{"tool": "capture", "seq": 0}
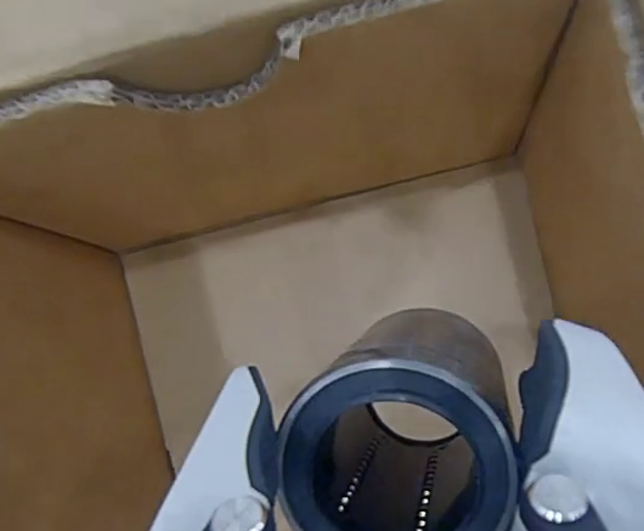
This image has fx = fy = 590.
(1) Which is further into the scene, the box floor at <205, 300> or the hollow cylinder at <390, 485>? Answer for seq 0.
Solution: The box floor.
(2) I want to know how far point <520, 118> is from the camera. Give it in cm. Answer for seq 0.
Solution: 24.9 cm.
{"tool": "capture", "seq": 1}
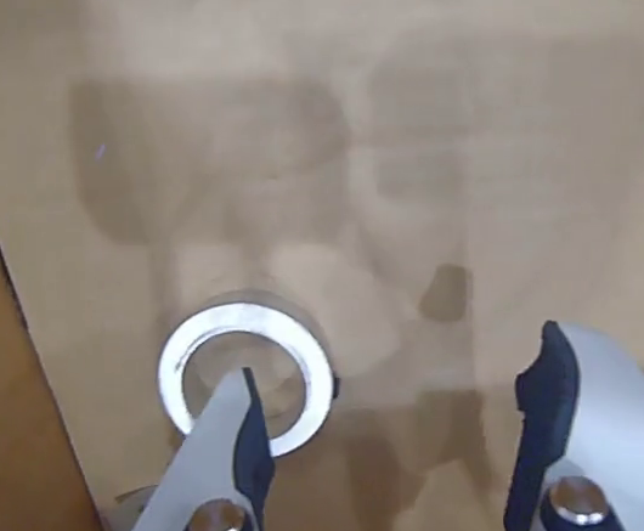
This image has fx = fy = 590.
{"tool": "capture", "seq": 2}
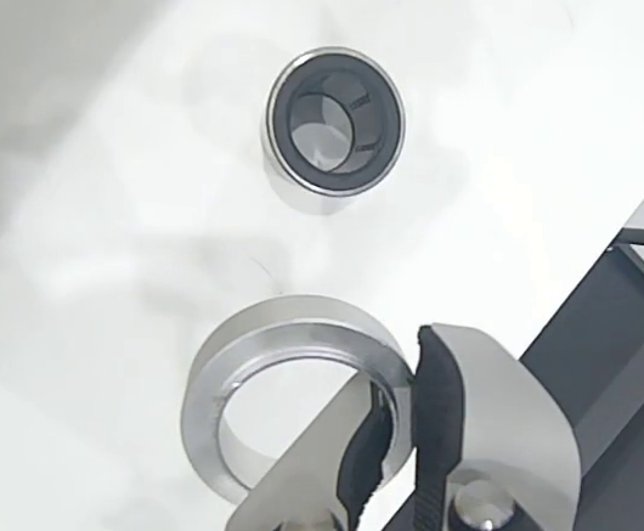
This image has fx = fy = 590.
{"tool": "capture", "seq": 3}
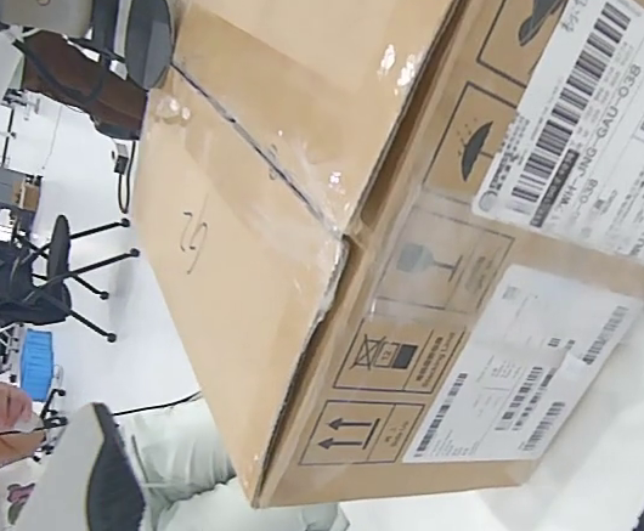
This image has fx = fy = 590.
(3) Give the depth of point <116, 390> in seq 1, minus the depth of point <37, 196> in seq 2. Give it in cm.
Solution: -10.1 cm.
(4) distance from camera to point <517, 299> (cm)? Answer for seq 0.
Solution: 28.6 cm.
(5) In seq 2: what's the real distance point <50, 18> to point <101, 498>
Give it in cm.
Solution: 22.8 cm.
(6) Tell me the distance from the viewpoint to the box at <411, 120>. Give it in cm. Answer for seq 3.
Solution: 17.9 cm.
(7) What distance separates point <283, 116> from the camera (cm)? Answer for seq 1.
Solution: 16.1 cm.
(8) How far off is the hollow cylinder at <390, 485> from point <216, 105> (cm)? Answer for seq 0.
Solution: 12.9 cm.
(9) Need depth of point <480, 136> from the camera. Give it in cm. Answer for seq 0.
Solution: 26.2 cm.
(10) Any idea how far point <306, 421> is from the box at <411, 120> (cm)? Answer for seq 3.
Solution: 11.0 cm.
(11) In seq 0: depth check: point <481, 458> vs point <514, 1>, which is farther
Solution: Point <514, 1>.
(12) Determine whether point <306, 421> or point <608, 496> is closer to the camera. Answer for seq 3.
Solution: Point <306, 421>.
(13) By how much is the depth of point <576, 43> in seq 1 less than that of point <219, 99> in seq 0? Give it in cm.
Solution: 4.5 cm.
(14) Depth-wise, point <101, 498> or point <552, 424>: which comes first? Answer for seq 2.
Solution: Point <552, 424>.
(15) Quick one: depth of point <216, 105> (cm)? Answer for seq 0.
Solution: 19.7 cm.
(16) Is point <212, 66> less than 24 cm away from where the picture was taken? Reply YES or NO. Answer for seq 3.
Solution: NO.
